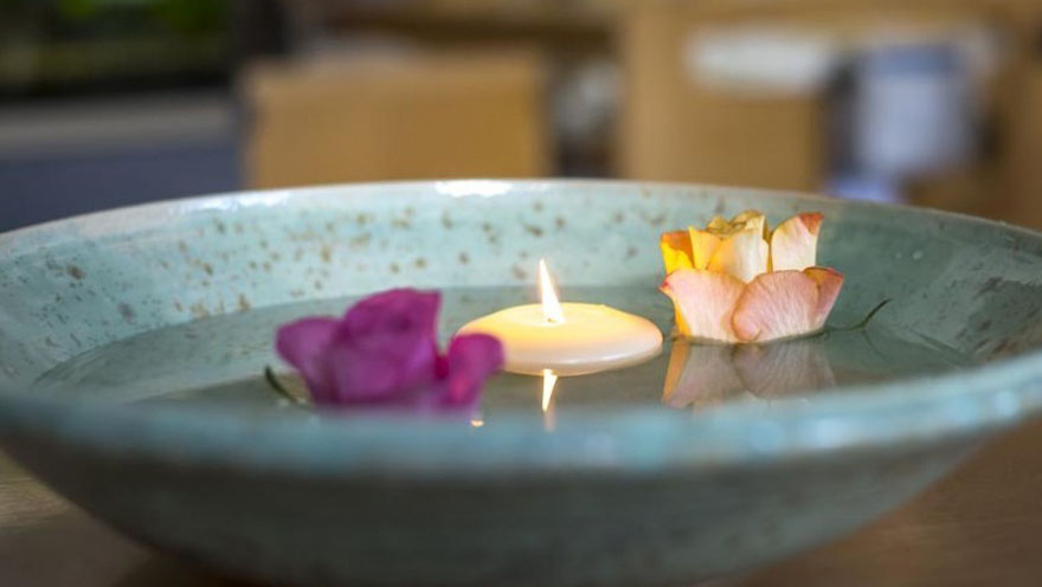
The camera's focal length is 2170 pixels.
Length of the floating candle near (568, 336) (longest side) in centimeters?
Roughly 4.8 cm.
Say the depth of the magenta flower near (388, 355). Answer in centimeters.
Roughly 43.2 cm.
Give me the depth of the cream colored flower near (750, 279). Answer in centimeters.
Roughly 52.3 cm.
